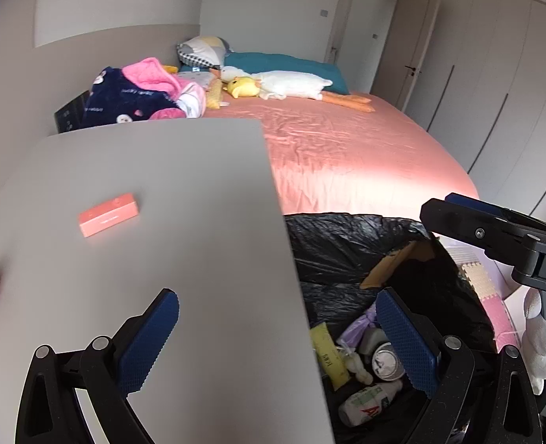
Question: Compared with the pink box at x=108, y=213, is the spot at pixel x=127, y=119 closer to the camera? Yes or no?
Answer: no

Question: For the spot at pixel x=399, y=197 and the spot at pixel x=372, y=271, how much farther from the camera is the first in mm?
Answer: 499 mm

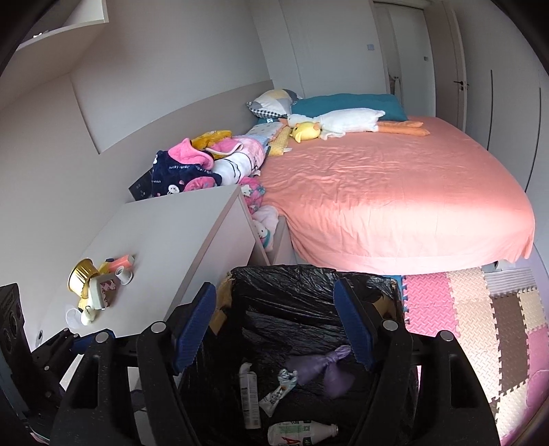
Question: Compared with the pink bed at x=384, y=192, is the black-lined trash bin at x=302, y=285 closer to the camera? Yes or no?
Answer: yes

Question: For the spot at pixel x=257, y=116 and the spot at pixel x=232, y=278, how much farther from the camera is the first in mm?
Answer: 1414 mm

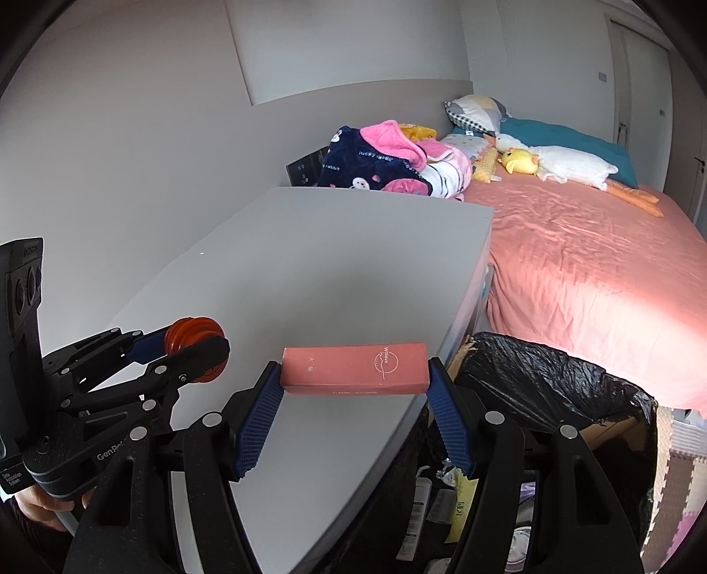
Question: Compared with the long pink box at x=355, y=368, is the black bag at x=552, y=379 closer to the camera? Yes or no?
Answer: no

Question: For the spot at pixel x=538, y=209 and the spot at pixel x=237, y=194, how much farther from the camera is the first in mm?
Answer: 326 mm

